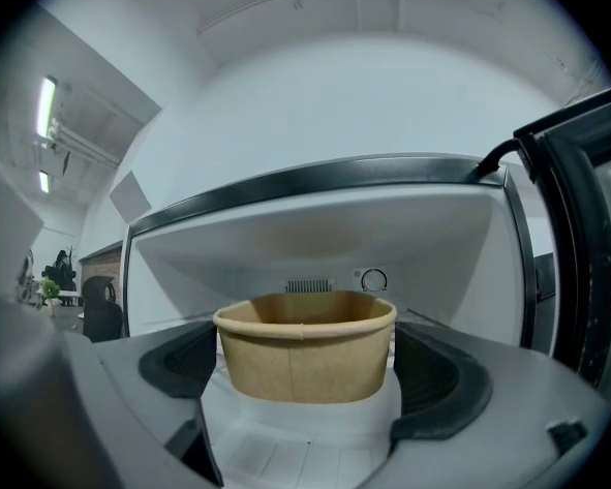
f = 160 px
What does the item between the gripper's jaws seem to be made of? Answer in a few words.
Brown paper or cardboard

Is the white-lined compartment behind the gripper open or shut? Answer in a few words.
It is open

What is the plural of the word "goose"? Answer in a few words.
Geese

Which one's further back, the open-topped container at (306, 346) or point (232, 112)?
Point (232, 112)

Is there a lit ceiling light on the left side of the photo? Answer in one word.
Yes

